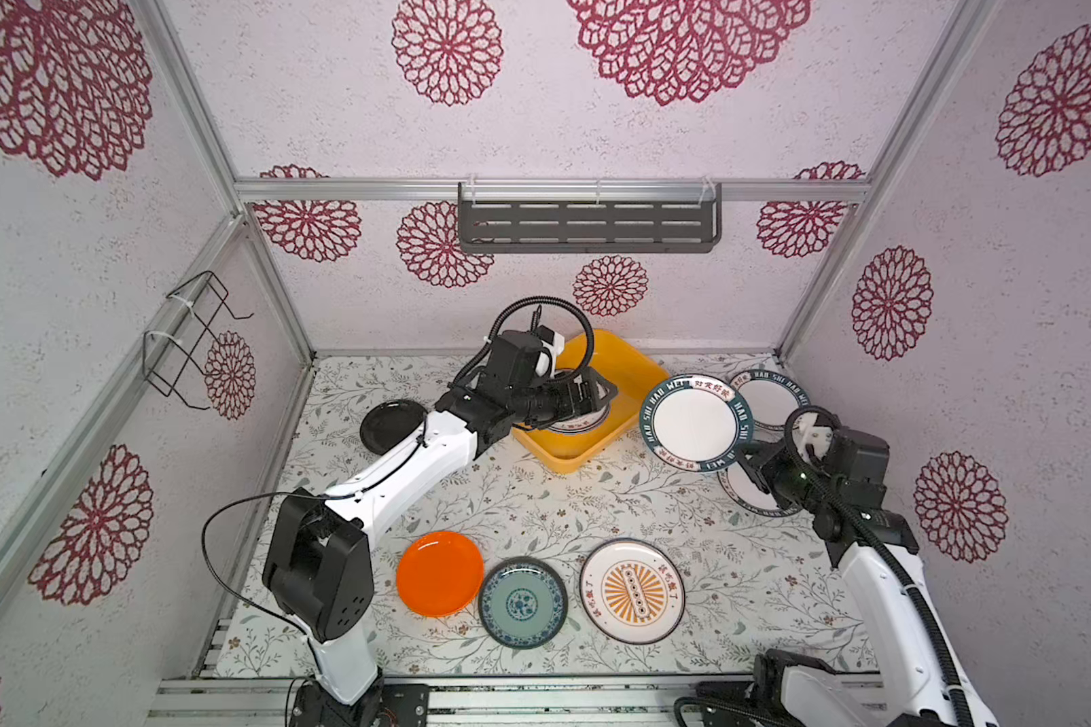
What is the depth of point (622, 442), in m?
1.085
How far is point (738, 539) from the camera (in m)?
0.940
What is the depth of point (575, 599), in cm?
86.5
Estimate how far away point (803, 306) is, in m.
1.173
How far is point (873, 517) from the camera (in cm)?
56.4
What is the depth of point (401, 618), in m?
0.846
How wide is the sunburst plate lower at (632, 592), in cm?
18.0
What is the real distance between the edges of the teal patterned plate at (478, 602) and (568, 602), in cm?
15.1
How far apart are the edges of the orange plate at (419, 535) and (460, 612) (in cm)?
15.6
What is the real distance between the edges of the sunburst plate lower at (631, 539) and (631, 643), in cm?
17.1
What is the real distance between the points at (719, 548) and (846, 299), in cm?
60.5
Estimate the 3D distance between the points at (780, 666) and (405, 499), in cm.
54.4
